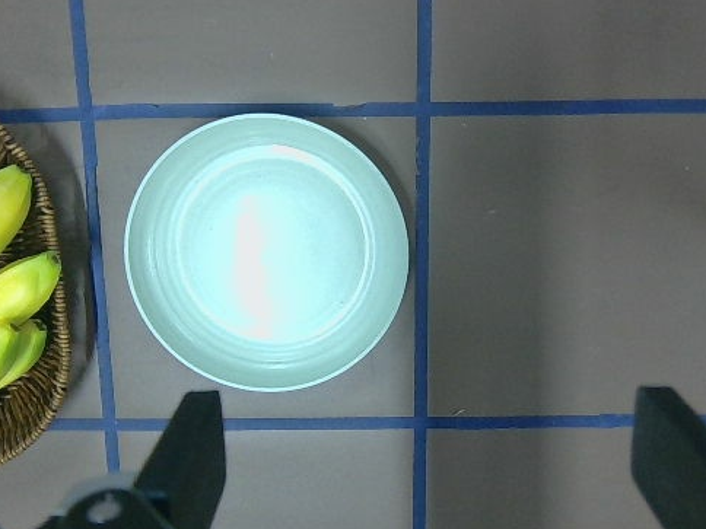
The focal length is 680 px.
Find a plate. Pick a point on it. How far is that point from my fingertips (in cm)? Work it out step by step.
Where the fingertips would meet: pixel (427, 404), depth ≈ 15.9 cm
Plate: pixel (267, 330), depth ≈ 50.4 cm
Ahead = object depth - fingertip depth = 50.4 - 15.9 = 34.5 cm
Right of the fingertips ≈ -9.3 cm
Down from the fingertips ≈ 2.9 cm
Straight-line distance = sqrt(ahead^2 + right^2 + down^2) = sqrt(34.5^2 + (-9.3)^2 + 2.9^2) = 35.8 cm
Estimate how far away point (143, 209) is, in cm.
47.6
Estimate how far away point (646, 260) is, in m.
0.502
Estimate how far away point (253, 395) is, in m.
0.522
